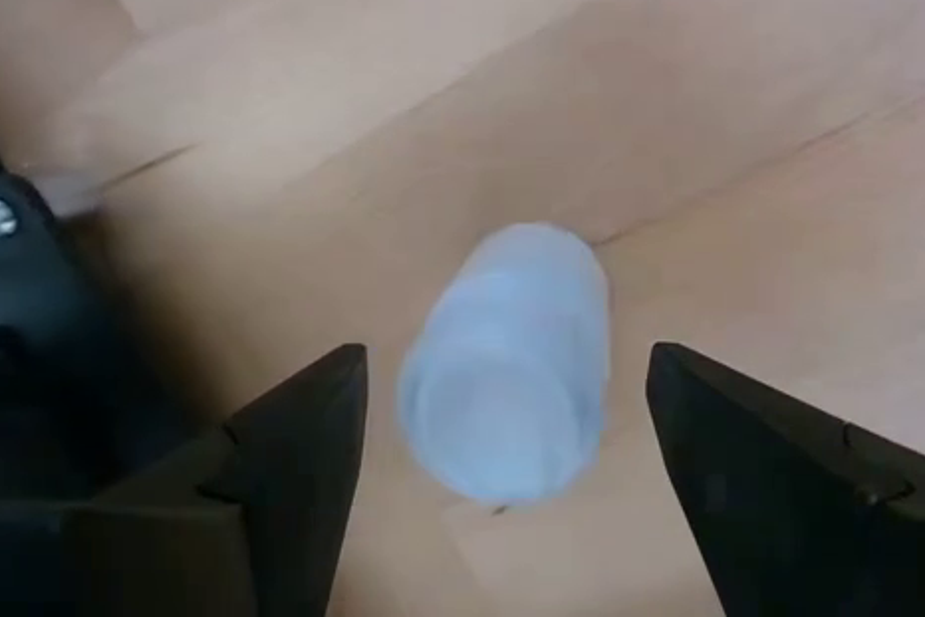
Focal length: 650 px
fingertip line-up move for the plain light-wood board near [743, 84]: right: 50 mm, then up: 46 mm
forward reach from the fingertips to the plain light-wood board near [743, 84]: 38 mm
